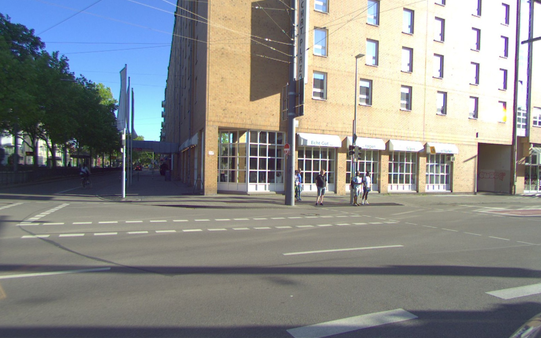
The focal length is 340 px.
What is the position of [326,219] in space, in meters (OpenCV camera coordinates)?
(1.86, 1.65, 11.49)

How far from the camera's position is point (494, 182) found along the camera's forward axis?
33.3 meters

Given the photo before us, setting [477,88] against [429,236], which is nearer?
[429,236]

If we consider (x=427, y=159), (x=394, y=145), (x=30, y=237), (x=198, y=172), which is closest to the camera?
(x=30, y=237)

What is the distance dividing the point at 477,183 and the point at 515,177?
17.7 feet

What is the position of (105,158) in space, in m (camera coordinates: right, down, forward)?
(-33.12, -2.08, 65.54)

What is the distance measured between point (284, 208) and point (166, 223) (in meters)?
6.99

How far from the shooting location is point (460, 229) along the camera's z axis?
10.1 meters

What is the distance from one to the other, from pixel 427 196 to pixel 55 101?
32846 millimetres

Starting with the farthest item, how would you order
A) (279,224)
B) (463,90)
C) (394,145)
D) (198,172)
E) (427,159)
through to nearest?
(463,90) > (427,159) > (394,145) > (198,172) > (279,224)

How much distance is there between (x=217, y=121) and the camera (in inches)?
754

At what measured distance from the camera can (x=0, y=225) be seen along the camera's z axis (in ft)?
26.4

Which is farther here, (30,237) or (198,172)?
(198,172)

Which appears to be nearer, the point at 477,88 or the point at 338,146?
the point at 338,146

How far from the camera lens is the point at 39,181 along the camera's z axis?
91.6 ft

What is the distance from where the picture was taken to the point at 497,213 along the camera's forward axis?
49.8 feet

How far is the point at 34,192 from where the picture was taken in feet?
62.7

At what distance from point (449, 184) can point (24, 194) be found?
29.8m

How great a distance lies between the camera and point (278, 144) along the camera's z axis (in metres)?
21.2

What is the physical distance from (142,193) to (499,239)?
1711 centimetres

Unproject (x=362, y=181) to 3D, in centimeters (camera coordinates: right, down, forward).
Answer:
(486, 64, 1823)

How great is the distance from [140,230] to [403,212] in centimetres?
1106

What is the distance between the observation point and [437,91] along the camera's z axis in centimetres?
2700
